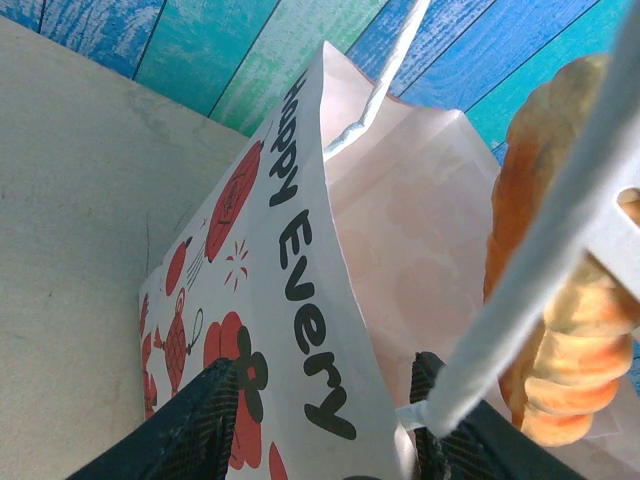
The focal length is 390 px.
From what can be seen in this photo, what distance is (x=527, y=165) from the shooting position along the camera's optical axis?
12.8 cm

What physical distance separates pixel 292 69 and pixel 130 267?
0.29 metres

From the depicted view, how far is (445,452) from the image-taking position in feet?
0.24

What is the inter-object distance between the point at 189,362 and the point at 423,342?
0.14 metres

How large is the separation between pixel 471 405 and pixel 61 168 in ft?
1.26

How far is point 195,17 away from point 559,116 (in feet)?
1.35

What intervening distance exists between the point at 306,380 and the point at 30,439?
0.23 m

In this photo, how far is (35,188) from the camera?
12.45 inches

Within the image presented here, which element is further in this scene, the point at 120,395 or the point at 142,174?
the point at 142,174

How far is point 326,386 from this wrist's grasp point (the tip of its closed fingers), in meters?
0.01

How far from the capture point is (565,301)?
4.68 inches

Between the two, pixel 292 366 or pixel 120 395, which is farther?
pixel 120 395

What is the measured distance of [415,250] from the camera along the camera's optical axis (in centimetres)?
25.2

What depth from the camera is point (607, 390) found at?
12.7 centimetres

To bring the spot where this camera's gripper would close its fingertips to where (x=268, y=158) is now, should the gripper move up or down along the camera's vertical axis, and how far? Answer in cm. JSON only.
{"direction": "up", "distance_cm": 6.8}

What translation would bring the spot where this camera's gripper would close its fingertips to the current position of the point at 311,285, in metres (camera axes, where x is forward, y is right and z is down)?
(0.025, -0.004, -0.019)

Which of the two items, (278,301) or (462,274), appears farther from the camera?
(462,274)

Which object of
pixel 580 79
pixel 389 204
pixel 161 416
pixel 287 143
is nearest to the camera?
pixel 161 416

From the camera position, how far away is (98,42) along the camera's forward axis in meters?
0.42

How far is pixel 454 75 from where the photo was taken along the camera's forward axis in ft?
1.61

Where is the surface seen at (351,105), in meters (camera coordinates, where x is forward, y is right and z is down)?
(0.175, 0.013, -0.061)

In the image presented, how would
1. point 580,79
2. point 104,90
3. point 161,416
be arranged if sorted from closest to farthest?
1. point 161,416
2. point 580,79
3. point 104,90

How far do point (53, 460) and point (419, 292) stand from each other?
0.25 m

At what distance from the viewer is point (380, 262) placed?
0.27m

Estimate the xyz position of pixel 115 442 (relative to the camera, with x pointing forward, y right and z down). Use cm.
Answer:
(26.7, -14.3, 14.0)

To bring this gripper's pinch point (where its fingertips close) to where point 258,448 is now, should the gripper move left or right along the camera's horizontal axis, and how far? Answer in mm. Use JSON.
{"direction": "left", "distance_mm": 22}

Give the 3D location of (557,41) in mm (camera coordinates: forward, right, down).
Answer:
(462, 282, -238)
